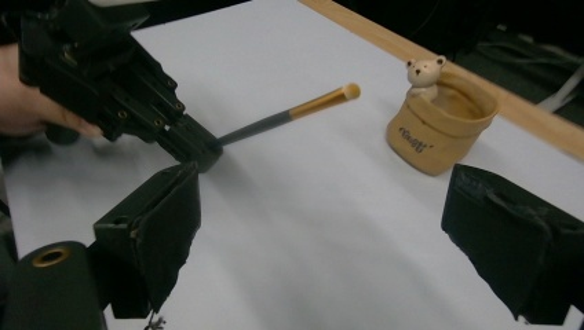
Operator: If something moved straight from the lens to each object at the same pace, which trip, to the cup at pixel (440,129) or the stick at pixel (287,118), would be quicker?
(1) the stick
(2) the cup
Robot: 1
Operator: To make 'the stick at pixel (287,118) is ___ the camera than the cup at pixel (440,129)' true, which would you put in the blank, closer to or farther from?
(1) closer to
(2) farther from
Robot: 1
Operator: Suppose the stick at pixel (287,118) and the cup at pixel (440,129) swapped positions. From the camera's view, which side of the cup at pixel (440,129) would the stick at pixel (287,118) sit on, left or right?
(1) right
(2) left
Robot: 1
